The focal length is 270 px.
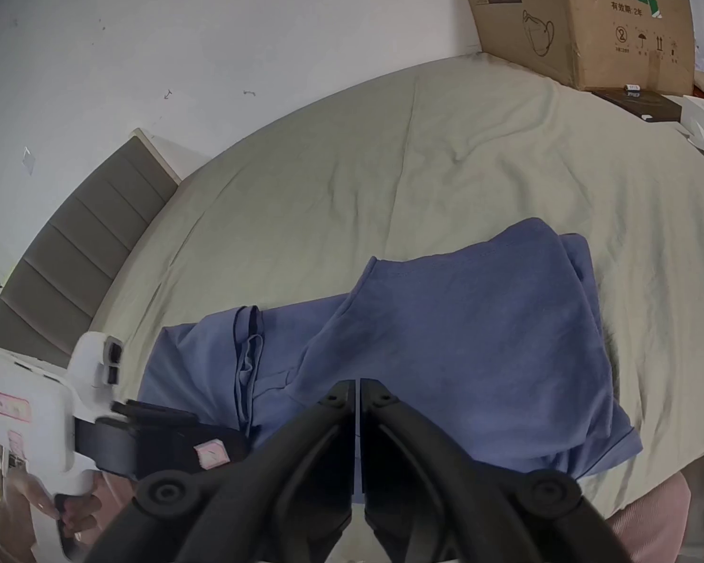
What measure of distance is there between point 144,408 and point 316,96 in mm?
1111

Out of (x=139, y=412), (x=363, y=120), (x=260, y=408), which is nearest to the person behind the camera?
(x=139, y=412)

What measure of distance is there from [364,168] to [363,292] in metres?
0.23

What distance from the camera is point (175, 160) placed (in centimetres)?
106.7

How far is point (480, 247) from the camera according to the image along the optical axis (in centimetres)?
21.0

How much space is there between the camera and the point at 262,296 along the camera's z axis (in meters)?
0.30

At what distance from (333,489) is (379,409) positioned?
0.101 feet

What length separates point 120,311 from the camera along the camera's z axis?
0.51 m

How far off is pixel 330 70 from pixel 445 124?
0.72 meters

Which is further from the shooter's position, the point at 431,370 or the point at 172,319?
the point at 172,319

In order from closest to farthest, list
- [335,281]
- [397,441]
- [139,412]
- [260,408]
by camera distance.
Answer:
1. [397,441]
2. [139,412]
3. [260,408]
4. [335,281]

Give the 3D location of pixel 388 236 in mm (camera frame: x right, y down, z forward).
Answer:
(38, -47, 280)

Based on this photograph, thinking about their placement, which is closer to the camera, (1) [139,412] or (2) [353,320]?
(1) [139,412]

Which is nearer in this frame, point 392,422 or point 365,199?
point 392,422

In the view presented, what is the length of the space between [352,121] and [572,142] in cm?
45.9

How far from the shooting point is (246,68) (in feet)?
2.55

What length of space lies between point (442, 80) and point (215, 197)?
66.4cm

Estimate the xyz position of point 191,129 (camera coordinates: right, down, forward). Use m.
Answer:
(-0.736, -0.684, 0.956)

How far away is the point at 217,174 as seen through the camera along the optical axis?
777 millimetres

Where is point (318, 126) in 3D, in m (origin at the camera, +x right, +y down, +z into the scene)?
(-0.089, -0.402, 0.623)

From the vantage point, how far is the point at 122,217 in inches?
31.51

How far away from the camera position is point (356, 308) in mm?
222

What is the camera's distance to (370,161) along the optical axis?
39.2 centimetres
